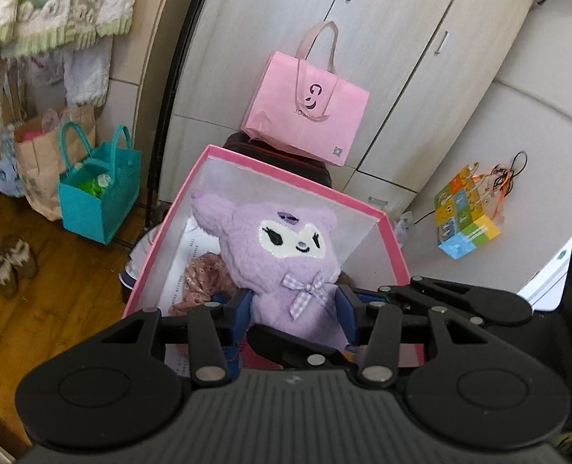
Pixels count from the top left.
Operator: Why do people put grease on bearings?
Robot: It cuts friction and wear between the moving parts.
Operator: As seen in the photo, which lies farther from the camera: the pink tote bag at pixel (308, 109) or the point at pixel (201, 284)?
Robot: The pink tote bag
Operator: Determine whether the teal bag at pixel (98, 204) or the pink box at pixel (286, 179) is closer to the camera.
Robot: The pink box
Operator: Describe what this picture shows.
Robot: A black gripper is at a purple plush toy over a pink-rimmed white bin holding other soft toys, with several bags around the room.
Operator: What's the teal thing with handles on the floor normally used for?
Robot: carrying items
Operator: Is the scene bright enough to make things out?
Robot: yes, well lit
